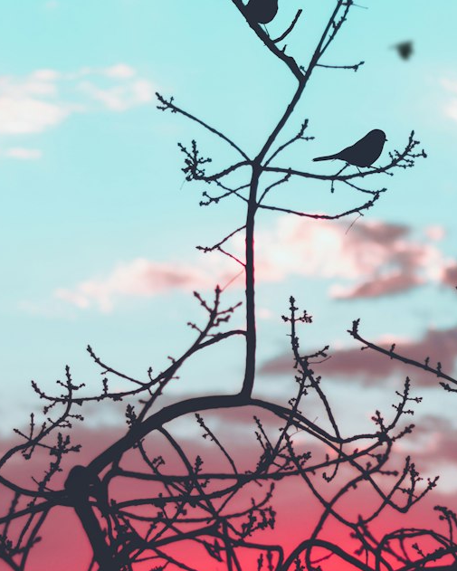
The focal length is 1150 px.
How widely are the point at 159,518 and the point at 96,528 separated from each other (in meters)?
0.29

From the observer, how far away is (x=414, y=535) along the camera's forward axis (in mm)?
3661

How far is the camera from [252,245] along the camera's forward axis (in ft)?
13.0

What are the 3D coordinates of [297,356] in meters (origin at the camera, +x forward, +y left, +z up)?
(4.27, -0.26, -0.26)

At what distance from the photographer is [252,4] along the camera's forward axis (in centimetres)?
465

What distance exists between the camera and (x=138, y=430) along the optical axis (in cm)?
369

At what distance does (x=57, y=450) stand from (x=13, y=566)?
2.27 ft

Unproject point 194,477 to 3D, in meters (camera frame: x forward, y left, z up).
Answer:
(3.91, 0.12, -0.66)

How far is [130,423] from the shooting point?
13.6 ft

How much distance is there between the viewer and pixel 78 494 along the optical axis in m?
3.62

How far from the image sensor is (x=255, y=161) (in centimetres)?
417

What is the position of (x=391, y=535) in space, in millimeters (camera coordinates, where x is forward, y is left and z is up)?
(3660, -524, -804)

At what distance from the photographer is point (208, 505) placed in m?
3.87

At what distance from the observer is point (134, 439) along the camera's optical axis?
3.67 metres

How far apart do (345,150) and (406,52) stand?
38.0 ft
